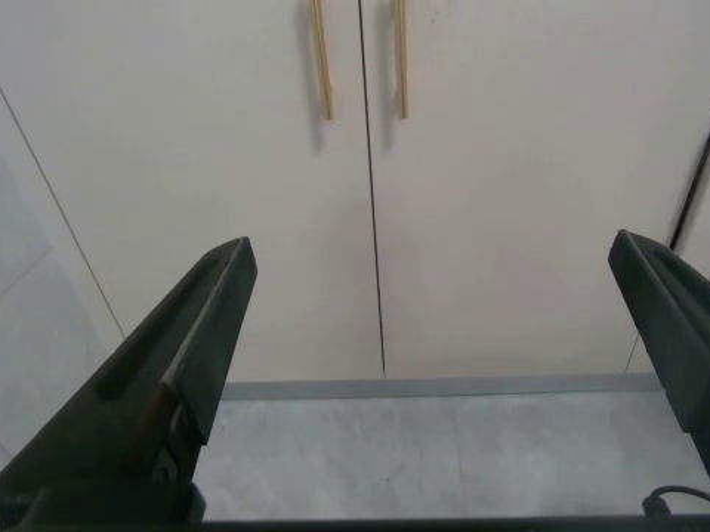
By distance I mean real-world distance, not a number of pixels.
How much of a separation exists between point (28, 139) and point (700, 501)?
1.042m

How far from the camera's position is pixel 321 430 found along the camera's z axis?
0.853 m

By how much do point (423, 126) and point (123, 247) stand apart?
0.429m

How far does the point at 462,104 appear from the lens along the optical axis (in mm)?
531

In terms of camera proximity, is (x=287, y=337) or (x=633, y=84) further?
(x=287, y=337)

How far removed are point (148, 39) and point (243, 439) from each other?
2.072ft

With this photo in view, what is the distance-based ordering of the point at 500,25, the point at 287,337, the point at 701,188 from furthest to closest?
the point at 287,337, the point at 701,188, the point at 500,25

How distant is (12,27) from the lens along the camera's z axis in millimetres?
527

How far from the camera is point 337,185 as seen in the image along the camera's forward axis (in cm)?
60.1

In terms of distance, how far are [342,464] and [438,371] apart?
0.222m

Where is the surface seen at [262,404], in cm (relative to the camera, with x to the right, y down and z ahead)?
(-16.9, 25.5, 90.7)

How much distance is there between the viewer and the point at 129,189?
626 millimetres

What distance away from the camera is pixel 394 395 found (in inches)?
34.83

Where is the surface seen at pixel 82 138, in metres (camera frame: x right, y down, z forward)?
(-0.315, -0.148, 0.590)

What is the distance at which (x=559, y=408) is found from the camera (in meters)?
0.836

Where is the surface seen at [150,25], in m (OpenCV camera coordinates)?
(-0.207, -0.244, 0.512)

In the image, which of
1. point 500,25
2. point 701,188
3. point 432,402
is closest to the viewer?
point 500,25

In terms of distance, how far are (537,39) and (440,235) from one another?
256 millimetres

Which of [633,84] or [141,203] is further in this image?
[141,203]

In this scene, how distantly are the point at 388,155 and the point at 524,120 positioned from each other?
0.527 ft

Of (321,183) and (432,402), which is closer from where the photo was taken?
(321,183)

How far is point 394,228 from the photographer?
2.074ft

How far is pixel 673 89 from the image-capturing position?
1.645ft
